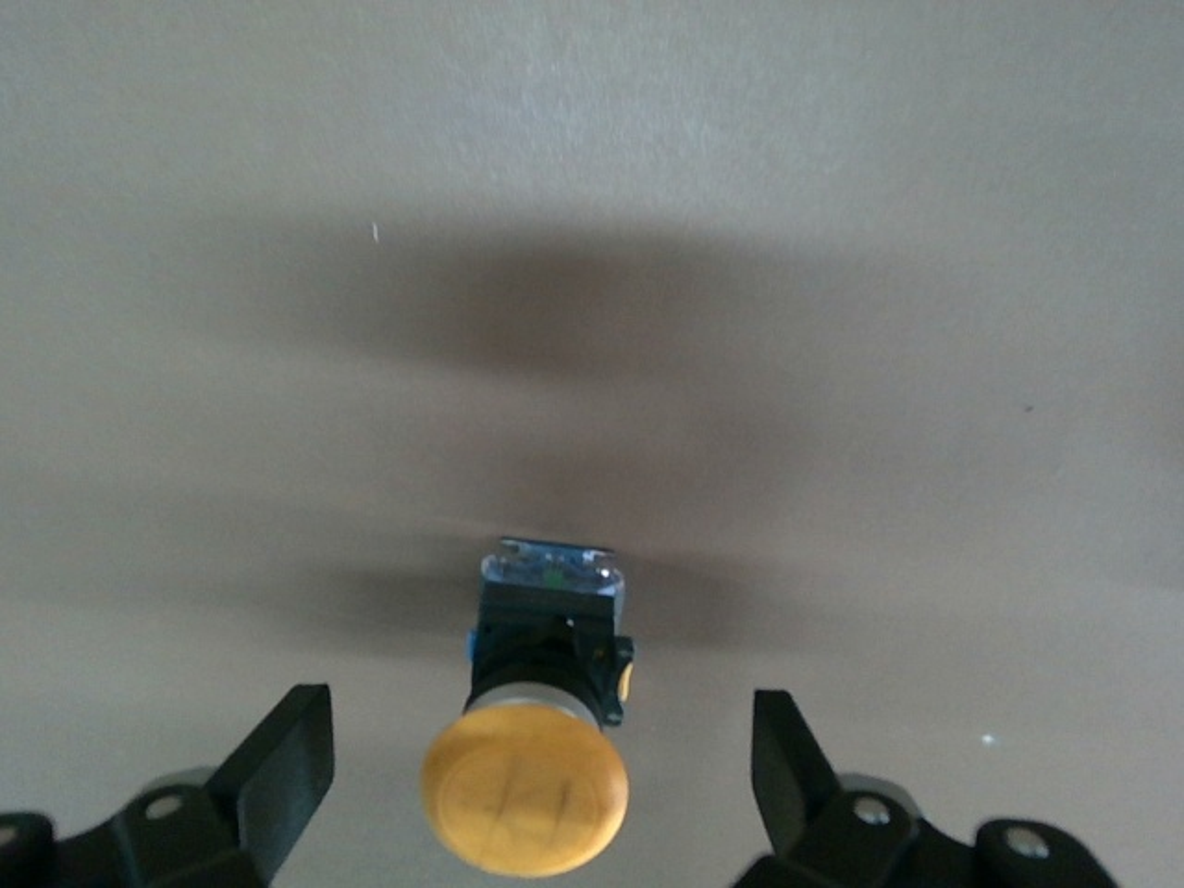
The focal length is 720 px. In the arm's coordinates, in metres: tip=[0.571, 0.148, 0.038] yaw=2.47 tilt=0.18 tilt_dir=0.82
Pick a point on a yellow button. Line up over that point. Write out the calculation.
Yellow button: at (528, 792)
Going straight down, the gripper lands at: (549, 707)
Gap right in the image: about -0.001 m
Gap up in the image: about 0.008 m (measured in the arm's xy plane; from this camera angle, the point appears below the landing spot)
Image right, in the arm's axes = (cos(yaw), sin(yaw)) = (cos(2.47), sin(2.47)) = (-0.783, 0.622)
Image up, in the arm's axes = (-sin(yaw), cos(yaw)) = (-0.622, -0.783)
Move = gap right * image right + gap up * image up = -0.001 * (-0.783, 0.622) + 0.008 * (-0.622, -0.783) = (-0.004, -0.007) m
Goal = tip + move = (0.571, 0.148) + (-0.004, -0.007) = (0.567, 0.141) m
Length of the move = sqrt((-0.004)^2 + (-0.007)^2) = 0.008 m
Lined up before the move (within 0.02 m)? 0.008 < 0.02, so yes
